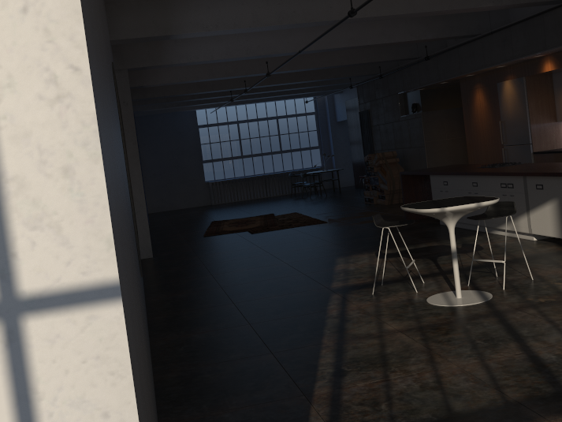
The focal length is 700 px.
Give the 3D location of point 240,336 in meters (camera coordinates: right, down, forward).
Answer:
(-0.37, 1.15, 6.43)

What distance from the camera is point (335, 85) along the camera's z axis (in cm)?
2317

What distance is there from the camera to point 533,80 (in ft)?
42.1

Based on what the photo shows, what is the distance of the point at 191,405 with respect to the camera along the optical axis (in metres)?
4.77

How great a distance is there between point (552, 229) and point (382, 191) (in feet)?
27.9

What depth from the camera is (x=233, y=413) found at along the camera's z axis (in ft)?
14.8

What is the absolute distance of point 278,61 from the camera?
52.5 ft

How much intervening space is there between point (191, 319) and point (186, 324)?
0.23m

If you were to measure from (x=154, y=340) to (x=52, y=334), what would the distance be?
5526mm

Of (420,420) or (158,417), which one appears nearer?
(420,420)

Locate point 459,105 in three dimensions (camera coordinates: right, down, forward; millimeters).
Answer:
(4269, -2535, 16716)

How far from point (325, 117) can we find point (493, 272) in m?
19.5

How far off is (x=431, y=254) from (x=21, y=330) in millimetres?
8590

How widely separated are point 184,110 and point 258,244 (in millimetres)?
12426

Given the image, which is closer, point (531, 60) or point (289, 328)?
point (289, 328)

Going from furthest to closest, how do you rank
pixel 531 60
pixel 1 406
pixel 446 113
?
pixel 446 113 > pixel 531 60 > pixel 1 406

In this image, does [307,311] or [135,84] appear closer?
[307,311]

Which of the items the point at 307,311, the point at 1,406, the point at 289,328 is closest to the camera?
the point at 1,406

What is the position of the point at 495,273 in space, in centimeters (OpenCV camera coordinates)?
(238, 69, 778)

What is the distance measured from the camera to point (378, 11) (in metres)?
10.4

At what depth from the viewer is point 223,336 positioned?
6512mm

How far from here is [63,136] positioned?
1.29m

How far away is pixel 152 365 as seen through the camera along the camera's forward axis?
19.2 ft
